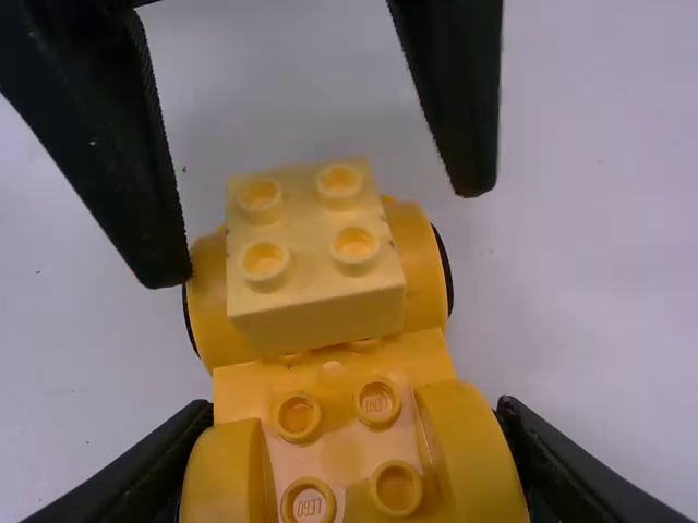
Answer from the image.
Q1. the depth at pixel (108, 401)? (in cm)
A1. 10.9 cm

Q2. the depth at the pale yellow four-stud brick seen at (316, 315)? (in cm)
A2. 8.0 cm

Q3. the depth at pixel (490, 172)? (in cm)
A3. 8.0 cm

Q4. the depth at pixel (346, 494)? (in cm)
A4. 7.8 cm

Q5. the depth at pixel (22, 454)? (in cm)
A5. 10.3 cm

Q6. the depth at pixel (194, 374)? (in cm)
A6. 11.2 cm

